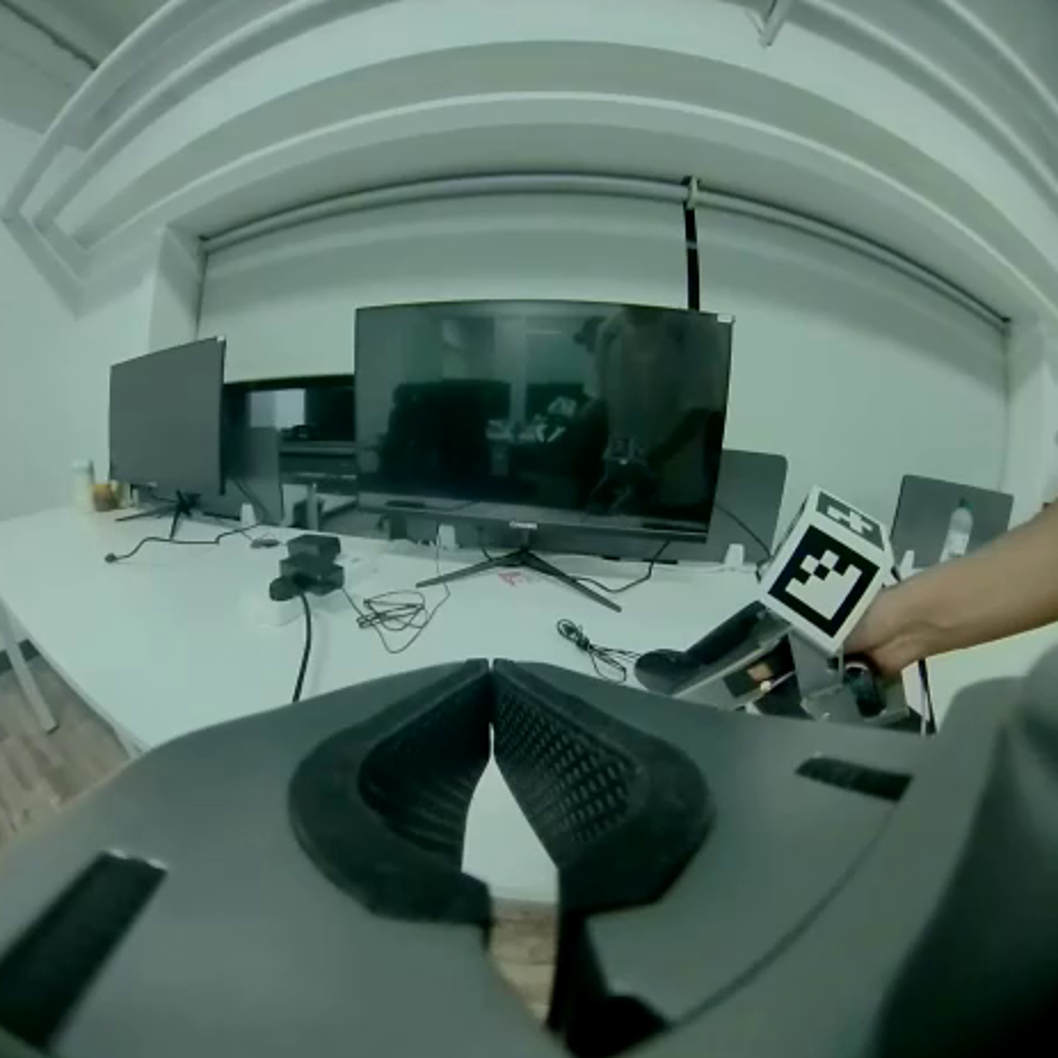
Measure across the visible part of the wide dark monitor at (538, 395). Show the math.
Physical span ≈ 35.9 cm
Edge pixels: (527, 525), (546, 302)
Apparent span = √((546 − 527)² + (525 − 302)²) = 224 px
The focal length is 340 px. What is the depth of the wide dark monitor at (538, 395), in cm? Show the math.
Depth = focal length × physical span / apparent span = 340 × 35.9 / 224 = 54.5 cm
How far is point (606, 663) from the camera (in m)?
0.382
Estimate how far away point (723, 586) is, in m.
0.574
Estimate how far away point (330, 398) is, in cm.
106.3
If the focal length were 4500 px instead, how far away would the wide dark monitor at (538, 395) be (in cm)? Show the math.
Depth = focal length × physical span / apparent span = 4500 × 35.9 / 224 = 721.2 cm
